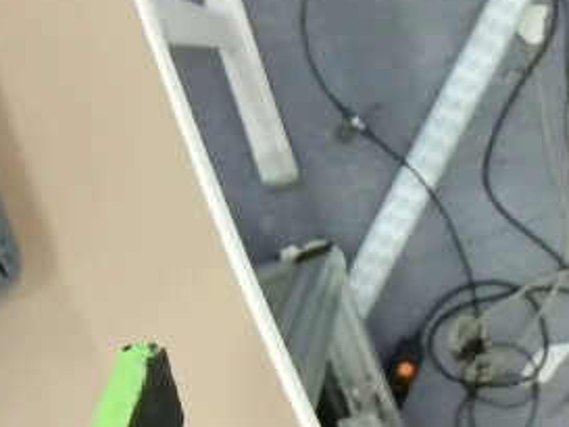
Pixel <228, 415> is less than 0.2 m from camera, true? Nope
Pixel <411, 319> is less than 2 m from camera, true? Yep
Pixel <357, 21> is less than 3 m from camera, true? Yep
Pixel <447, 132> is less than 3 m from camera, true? Yep
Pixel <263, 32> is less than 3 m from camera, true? Yep
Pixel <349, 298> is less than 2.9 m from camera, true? Yep
